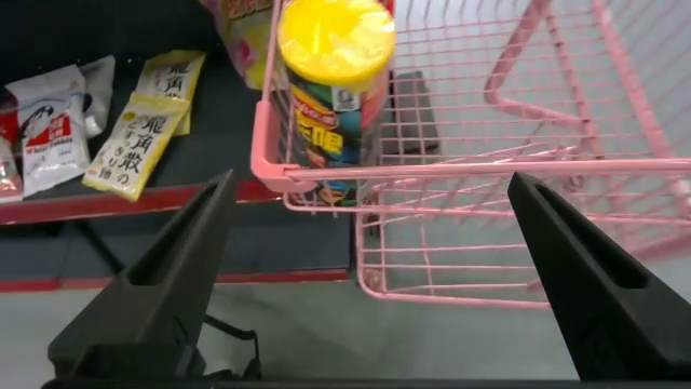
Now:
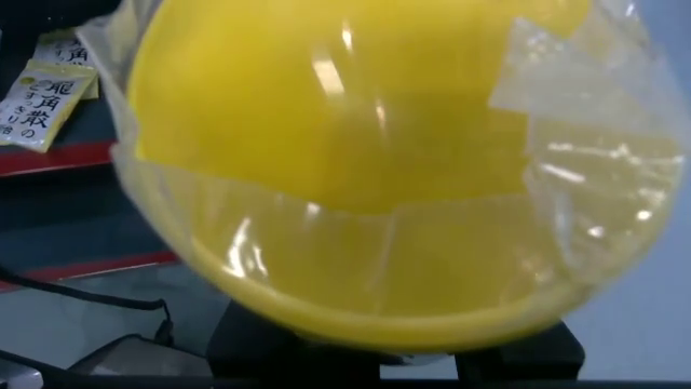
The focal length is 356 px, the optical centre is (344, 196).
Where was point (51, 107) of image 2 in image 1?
[144, 148]
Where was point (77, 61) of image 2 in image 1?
[172, 91]
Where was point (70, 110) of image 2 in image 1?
[161, 151]
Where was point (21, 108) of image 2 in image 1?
[120, 149]
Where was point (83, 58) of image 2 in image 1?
[178, 88]
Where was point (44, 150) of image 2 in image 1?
[136, 198]
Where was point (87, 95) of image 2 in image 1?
[179, 131]
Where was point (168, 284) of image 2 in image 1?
[264, 304]
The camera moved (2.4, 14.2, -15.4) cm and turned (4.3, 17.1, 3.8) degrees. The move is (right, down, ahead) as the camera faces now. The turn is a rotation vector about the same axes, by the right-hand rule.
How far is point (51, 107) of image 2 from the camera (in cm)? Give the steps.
In image 1: (144, 148)
Lens distortion: small
With the camera's turn undone = (144, 148) rotated by (-4.3, -17.1, -3.8) degrees = (-31, 187)
Disparity in x = -31 - 51 = -82 px
Pixels from centre = -31 - 344 = -375 px
Depth = (focal length * move right - pixels from centre * move ahead) / disparity = (356 * 2.4 - (-375) * (-15.4)) / (-82) = (854.4 - 5775) / (-82) = -4920.6 / (-82) = 60.0 cm
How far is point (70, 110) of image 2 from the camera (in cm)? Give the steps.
In image 1: (161, 151)
Lens distortion: small
With the camera's turn undone = (161, 151) rotated by (-4.3, -17.1, -3.8) degrees = (-4, 190)
Disparity in y = 190 - 110 = 80 px
Pixels from centre = 190 - 196 = -6 px
Depth = (focal length * move down - pixels from centre * move ahead) / disparity = (356 * 14.2 - (-6) * (-15.4)) / 80 = (5055.2 - 92.4) / 80 = 4962.8 / 80 = 62.0 cm
